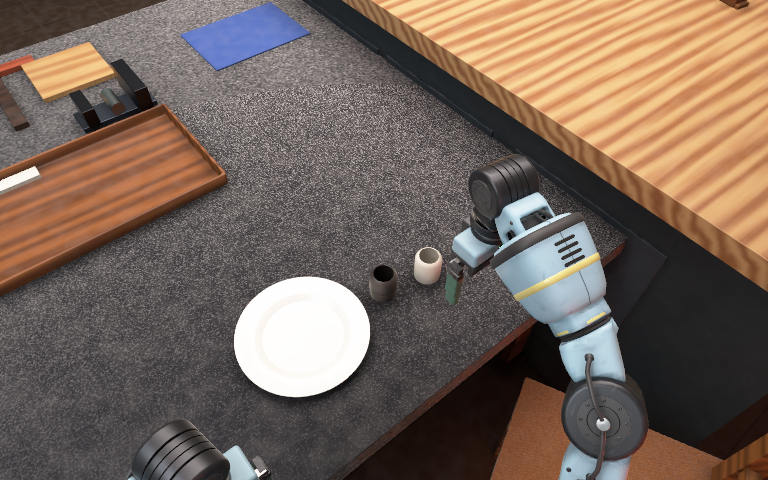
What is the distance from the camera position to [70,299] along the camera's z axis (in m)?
1.116

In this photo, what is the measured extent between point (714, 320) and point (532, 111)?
591 millimetres

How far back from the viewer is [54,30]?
3.113m

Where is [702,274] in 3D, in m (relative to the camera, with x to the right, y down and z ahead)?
(0.657, 0.071, 1.134)

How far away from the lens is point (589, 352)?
2.151 ft

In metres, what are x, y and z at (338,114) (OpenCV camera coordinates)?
(-0.124, -0.341, 1.495)

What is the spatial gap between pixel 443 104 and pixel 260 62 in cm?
56.7

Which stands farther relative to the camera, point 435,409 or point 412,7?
point 435,409

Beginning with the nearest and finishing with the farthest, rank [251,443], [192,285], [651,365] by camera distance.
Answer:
[251,443] → [192,285] → [651,365]

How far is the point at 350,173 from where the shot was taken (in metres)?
1.353

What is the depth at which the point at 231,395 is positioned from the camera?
39.14 inches

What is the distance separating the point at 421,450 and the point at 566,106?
1090 mm

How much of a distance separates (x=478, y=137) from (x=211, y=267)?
2.457 ft

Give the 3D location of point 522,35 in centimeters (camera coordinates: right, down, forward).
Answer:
(34.9, -51.6, 138.6)

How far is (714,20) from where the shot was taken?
56.84 inches

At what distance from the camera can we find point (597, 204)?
1269 millimetres

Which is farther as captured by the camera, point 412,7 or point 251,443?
point 412,7

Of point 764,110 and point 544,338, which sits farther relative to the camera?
point 544,338

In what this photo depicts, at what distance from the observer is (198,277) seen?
1154 millimetres

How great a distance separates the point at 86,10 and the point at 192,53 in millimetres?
2130

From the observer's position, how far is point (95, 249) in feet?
3.908

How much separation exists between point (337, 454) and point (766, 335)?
0.866 m

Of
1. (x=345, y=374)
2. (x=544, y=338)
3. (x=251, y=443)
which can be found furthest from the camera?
(x=544, y=338)
